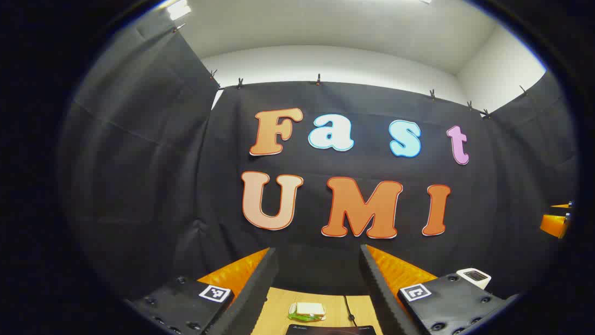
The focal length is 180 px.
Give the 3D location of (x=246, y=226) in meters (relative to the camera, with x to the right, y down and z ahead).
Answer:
(-0.264, 0.336, 0.810)

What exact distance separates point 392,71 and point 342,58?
54.8cm

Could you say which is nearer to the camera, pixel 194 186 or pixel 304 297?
pixel 304 297

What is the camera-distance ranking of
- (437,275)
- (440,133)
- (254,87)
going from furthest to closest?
(254,87) > (440,133) > (437,275)

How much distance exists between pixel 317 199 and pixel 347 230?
0.216m

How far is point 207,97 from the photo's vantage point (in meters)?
1.000

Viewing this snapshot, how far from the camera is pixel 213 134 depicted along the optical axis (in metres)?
0.934

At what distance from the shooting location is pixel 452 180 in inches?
24.77

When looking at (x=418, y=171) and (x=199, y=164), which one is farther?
(x=199, y=164)

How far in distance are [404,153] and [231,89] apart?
3.860 feet

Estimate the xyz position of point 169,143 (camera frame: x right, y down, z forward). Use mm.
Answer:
(-657, -137, 699)

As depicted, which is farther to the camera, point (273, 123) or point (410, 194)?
point (273, 123)

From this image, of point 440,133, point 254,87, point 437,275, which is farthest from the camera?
point 254,87

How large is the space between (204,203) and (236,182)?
230mm

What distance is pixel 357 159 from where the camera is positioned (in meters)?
0.784

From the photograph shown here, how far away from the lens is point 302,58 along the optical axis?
1480 millimetres

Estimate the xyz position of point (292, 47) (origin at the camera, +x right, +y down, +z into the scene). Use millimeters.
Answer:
(-103, -1535, 1521)

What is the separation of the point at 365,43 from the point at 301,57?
90.5cm

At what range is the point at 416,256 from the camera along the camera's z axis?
599 millimetres

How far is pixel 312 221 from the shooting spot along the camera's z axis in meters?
0.758

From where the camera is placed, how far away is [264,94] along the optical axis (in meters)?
0.988

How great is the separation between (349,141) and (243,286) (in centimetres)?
81.1

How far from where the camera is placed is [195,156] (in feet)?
2.871
